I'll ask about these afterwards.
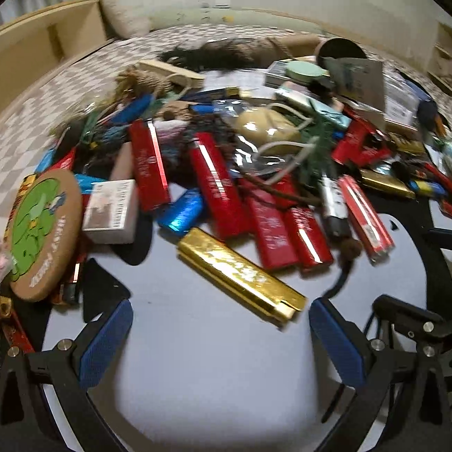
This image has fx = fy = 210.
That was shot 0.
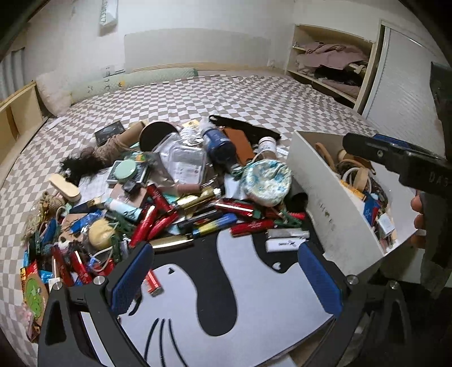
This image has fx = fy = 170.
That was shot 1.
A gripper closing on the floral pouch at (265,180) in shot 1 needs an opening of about 91 mm.
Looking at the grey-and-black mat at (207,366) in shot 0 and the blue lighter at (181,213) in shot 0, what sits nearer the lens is the grey-and-black mat.
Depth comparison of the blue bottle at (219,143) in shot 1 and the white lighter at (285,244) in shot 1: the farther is the blue bottle.
